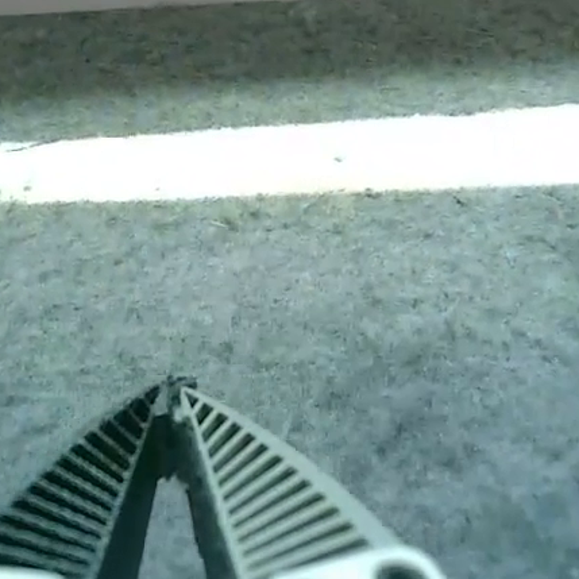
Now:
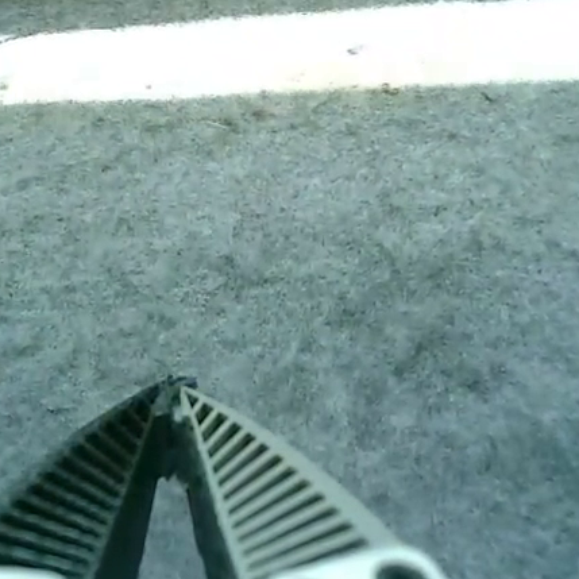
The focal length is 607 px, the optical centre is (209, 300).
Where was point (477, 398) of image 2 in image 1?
[452, 476]
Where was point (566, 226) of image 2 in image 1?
[530, 317]
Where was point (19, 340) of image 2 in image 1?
[38, 419]
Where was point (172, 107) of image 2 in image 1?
[178, 207]
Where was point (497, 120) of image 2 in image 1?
[468, 222]
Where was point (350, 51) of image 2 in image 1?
[336, 159]
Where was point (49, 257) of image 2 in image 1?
[66, 342]
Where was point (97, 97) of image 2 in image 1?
[111, 198]
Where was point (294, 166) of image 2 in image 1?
[287, 261]
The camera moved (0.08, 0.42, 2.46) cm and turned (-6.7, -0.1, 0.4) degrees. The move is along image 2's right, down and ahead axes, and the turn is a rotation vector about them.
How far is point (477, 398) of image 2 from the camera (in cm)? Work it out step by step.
In image 1: (452, 476)
Lens distortion: small
Corrected for the turn = (452, 476) rotated by (6.7, 0.1, -0.4) degrees = (448, 400)
Shift in x = 448 - 477 = -29 px
Pixels from centre = 448 - 209 = 239 px
Depth = (focal length * move right - pixels from centre * move ahead) / shift = (607 * 0.08 - 239 * 2.46) / (-29) = (48.56 - 587.94) / (-29) = -539.38 / (-29) = 18.6 cm
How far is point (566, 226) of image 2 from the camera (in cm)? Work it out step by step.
In image 1: (530, 317)
Lens distortion: small
Corrected for the turn = (530, 317) rotated by (6.7, 0.1, -0.4) degrees = (532, 244)
Shift in x = 532 - 566 = -34 px
Pixels from centre = 532 - 209 = 323 px
Depth = (focal length * move right - pixels from centre * move ahead) / shift = (607 * 0.08 - 323 * 2.46) / (-34) = (48.56 - 794.58) / (-34) = -746.02 / (-34) = 21.9 cm
